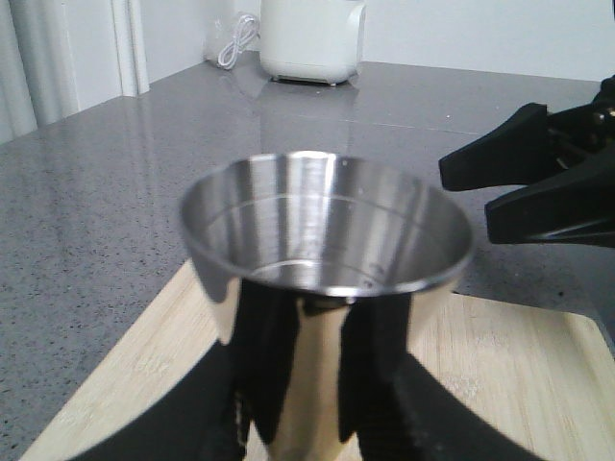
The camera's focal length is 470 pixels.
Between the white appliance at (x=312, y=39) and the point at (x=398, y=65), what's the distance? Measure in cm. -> 40.5 cm
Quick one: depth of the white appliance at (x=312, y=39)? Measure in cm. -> 91.4 cm
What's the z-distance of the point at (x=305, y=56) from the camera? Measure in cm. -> 93.0 cm
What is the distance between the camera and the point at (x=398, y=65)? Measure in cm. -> 124.5 cm
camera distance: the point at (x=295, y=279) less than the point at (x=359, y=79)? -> Yes
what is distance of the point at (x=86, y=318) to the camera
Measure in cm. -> 30.7 cm
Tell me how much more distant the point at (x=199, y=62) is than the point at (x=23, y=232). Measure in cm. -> 68.3 cm
